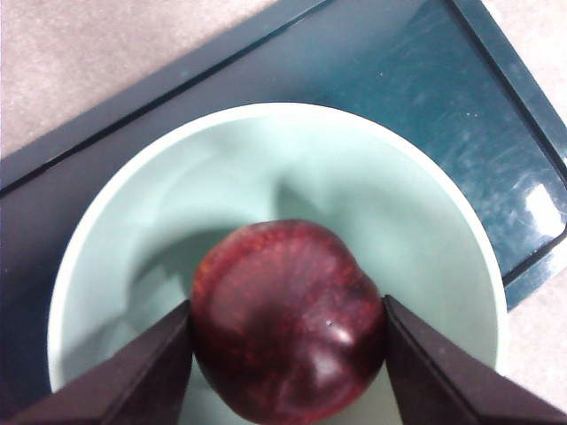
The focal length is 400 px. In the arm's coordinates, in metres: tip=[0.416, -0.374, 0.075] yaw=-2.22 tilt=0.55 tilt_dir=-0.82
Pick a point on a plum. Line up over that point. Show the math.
Plum: pixel (288, 319)
Where the gripper would land: (293, 309)
Gap right in the picture ~ -0.004 m
Gap up in the picture ~ -0.001 m
Picture right, in the arm's axes = (cos(yaw), sin(yaw)) = (cos(-2.22), sin(-2.22)) = (-0.605, -0.797)
Picture up, in the arm's axes = (-sin(yaw), cos(yaw)) = (0.797, -0.605)
Move = gap right * picture right + gap up * picture up = -0.004 * (-0.605, -0.797) + (-0.001) * (0.797, -0.605) = (0.002, 0.004) m
New position = tip + move = (0.416, -0.374) + (0.002, 0.004) = (0.418, -0.370) m
Distance to move = sqrt(0.002**2 + 0.004**2) = 0.004 m
Already lined up (within 0.02 m)? 0.004 < 0.02, so yes
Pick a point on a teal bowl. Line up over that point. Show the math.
Teal bowl: pixel (354, 177)
Where the gripper would land: (293, 309)
Gap right in the picture ~ 0.021 m
Gap up in the picture ~ 0.044 m
Picture right, in the arm's axes = (cos(yaw), sin(yaw)) = (cos(-2.22), sin(-2.22)) = (-0.605, -0.797)
Picture up, in the arm's axes = (-sin(yaw), cos(yaw)) = (0.797, -0.605)
Move = gap right * picture right + gap up * picture up = 0.021 * (-0.605, -0.797) + 0.044 * (0.797, -0.605) = (0.022, -0.043) m
New position = tip + move = (0.416, -0.374) + (0.022, -0.043) = (0.438, -0.417) m
Distance to move = sqrt(0.022**2 + (-0.043)**2) = 0.048 m
Already lined up (within 0.02 m)? 0.048 >= 0.02, so no
